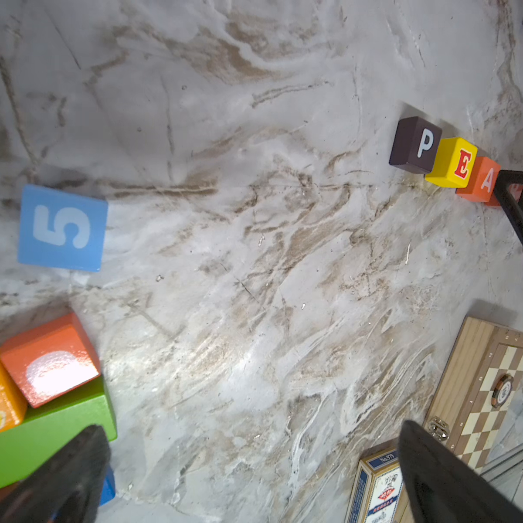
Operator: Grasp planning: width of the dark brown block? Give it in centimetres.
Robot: 3.2
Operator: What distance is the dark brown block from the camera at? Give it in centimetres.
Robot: 20.3
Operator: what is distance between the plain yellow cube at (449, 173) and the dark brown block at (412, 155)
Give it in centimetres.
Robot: 4.2
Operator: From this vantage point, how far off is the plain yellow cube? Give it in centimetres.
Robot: 22.0
